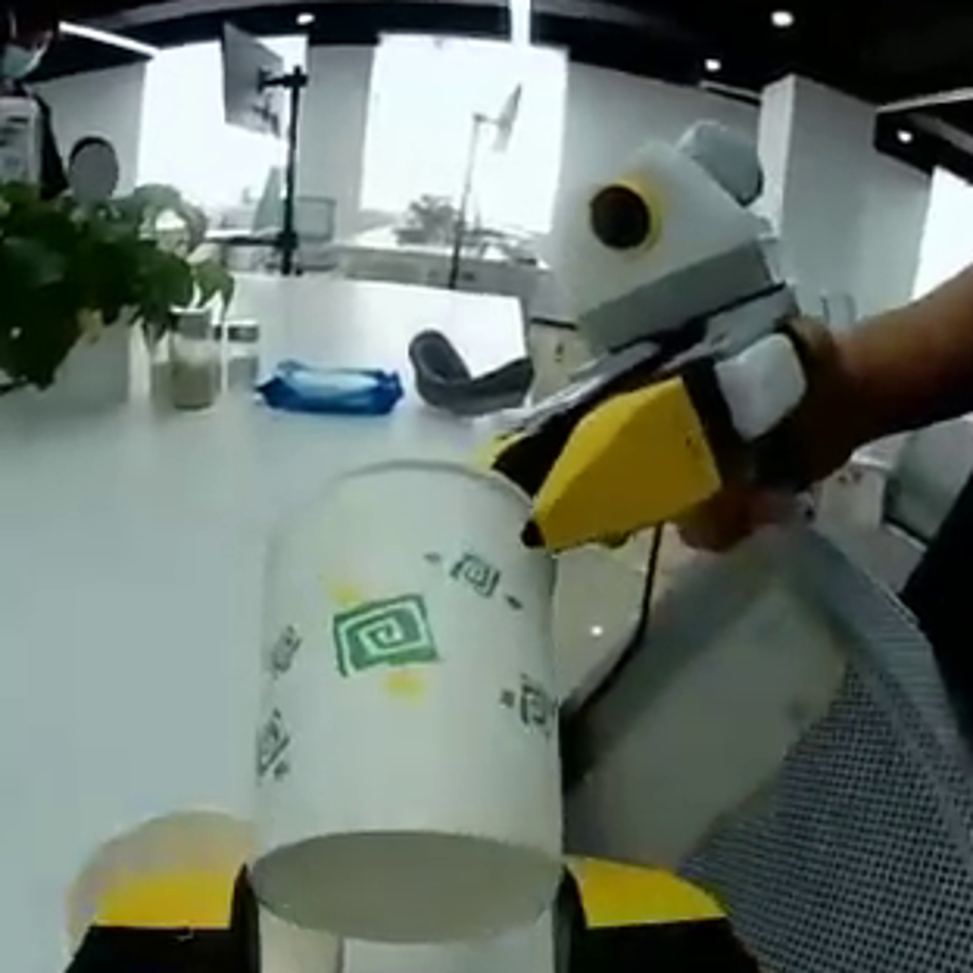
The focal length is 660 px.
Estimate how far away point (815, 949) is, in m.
0.18
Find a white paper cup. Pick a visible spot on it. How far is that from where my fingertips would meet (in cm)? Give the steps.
Where the fingertips would meet: at (385, 811), depth ≈ 12.4 cm
White paper cup: at (406, 721), depth ≈ 9.8 cm
Forward = object depth - fingertip depth = 9.8 - 12.4 = -2.6 cm
Right of the fingertips ≈ 0.4 cm
Down from the fingertips ≈ -2.6 cm
Total distance = sqrt(forward^2 + right^2 + down^2) = sqrt((-2.6)^2 + 0.4^2 + (-2.6)^2) = 3.7 cm
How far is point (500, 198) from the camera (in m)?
4.87
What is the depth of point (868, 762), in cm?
20.6
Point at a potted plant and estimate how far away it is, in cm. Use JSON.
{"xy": [48, 285], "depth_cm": 60.0}
